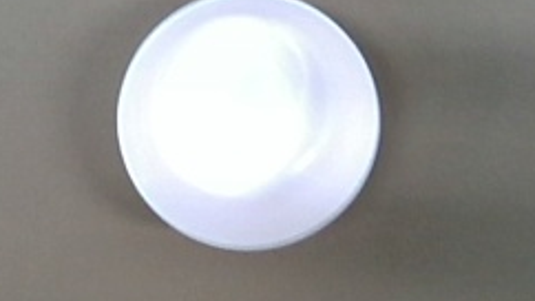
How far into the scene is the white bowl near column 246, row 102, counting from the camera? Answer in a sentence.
The estimated depth of the white bowl near column 246, row 102 from the camera is 428 mm.
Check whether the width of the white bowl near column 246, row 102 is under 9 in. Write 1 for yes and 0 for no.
1
